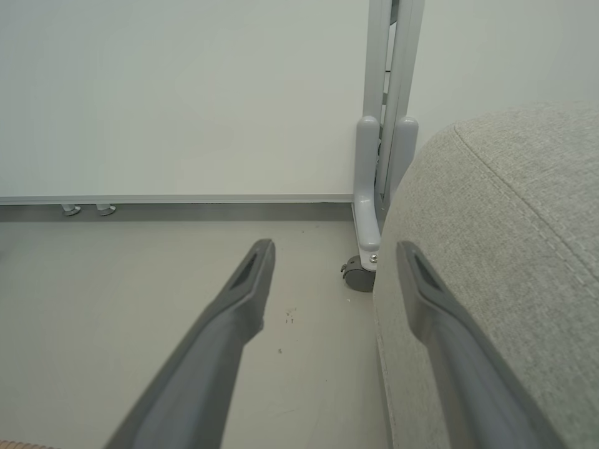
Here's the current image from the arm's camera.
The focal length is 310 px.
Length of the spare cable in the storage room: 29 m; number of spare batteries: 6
How far are the seat near [580, 250] and the floor near [80, 311] from each other in inches?
=> 24.8 inches.
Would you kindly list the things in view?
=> Gripper fingers, fabric-covered furniture, white panel, caster wheel, floor
How far do you reckon the surface at [10, 288] is from the surface at [238, 306] in inches?
=> 27.7 inches.
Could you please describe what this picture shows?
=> Two grey gripper fingers reach out over a pale floor, with a rounded grey fabric-covered piece of furniture on the right and a large white panel and a frame on a caster wheel behind.
How far away does the floor near [80, 311] sit from the point where this was shot in inches?
=> 20.3 inches.
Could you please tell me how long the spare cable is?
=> The spare cable is 29 m long.
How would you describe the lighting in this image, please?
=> The lighting is soft and fairly even, with a slightly dim, muted look.
In this image, which is closer: the surface at [219, 246] or the seat near [580, 250]?
=> The seat near [580, 250].
